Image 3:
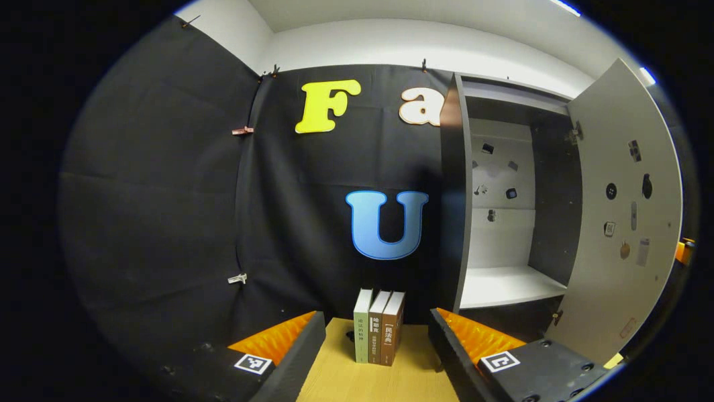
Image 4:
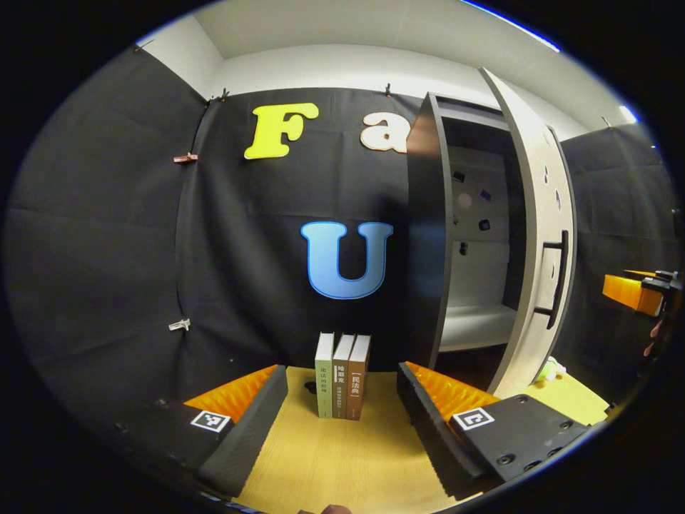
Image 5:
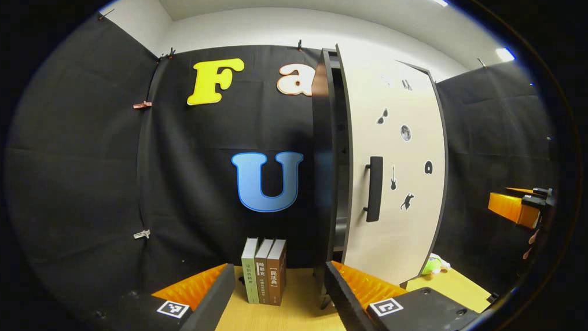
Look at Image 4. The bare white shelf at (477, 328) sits 491 mm from the camera.
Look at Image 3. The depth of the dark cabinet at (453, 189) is 517 mm.
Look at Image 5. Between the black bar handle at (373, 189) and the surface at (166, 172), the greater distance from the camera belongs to the surface at (166, 172).
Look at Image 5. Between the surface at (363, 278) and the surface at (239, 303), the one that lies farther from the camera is the surface at (239, 303).
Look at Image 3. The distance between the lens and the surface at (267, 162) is 860 mm.
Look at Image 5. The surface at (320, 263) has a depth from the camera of 500 mm.
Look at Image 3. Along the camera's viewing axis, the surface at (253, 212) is 869 mm out.
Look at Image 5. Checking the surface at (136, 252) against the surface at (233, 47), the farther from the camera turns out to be the surface at (233, 47).
